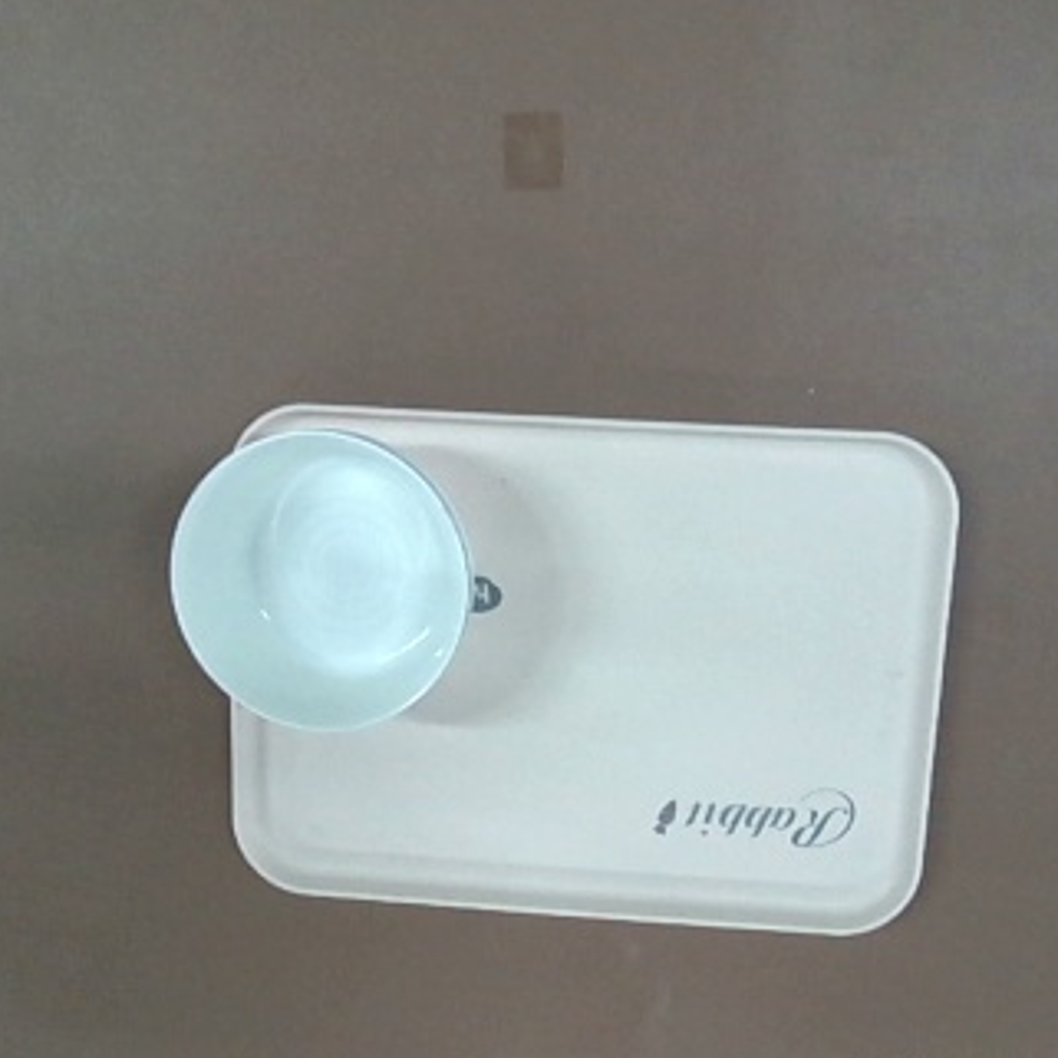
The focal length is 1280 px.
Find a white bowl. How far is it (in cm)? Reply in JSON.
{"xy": [321, 565], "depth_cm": 53.9}
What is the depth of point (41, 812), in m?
0.598
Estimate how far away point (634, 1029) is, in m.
0.594
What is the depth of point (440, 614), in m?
0.525
